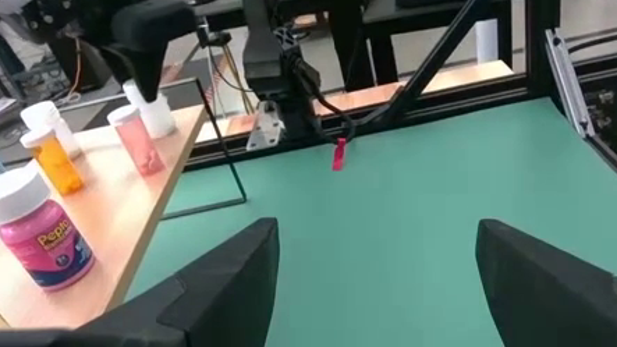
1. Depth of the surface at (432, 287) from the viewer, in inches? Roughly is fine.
about 16 in
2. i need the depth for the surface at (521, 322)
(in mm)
about 83 mm
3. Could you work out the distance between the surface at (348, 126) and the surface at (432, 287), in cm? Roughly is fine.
about 31 cm
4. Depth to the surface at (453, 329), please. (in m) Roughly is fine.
about 0.38 m
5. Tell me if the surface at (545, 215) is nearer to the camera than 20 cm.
no
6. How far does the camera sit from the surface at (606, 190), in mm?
about 455 mm
